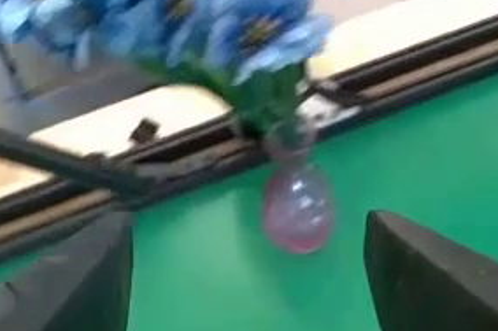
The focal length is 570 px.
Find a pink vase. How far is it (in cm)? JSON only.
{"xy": [297, 212], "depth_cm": 43.2}
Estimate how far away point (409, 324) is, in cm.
8.9
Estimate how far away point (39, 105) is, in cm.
194.4
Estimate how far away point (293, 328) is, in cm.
41.5
